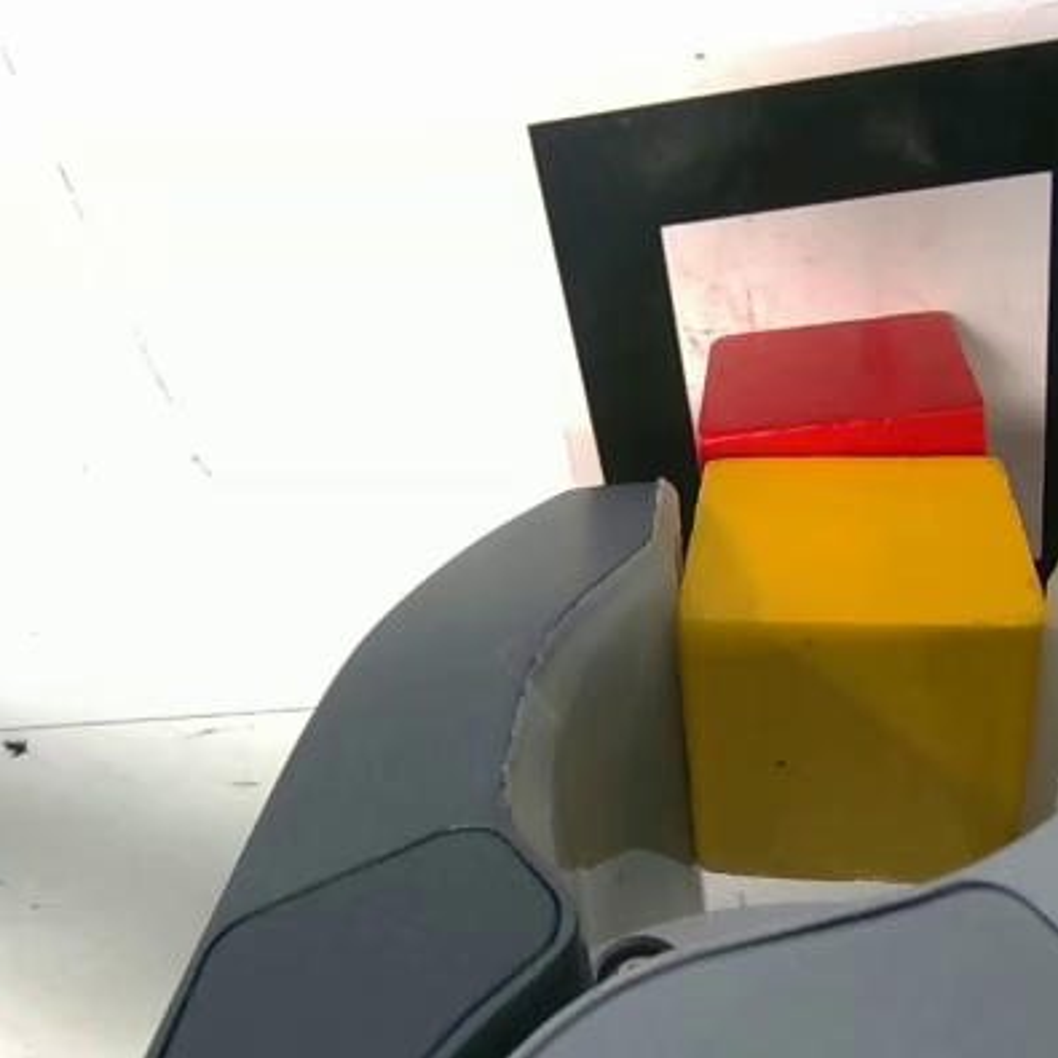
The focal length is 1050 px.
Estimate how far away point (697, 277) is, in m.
0.17
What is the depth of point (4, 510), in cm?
21.0
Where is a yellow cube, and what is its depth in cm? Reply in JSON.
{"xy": [863, 673], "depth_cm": 11.1}
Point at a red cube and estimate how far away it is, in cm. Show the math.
Location: (845, 389)
Opposite edges: (703, 395), (976, 382)
Apparent span = √((976 − 703)² + (395 − 382)²) = 273 px
Real span ≈ 3.9 cm
Distance = focal length × real span ÷ apparent span = 1050 × 3.9 ÷ 273 = 15.0 cm
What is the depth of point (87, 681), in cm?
23.4
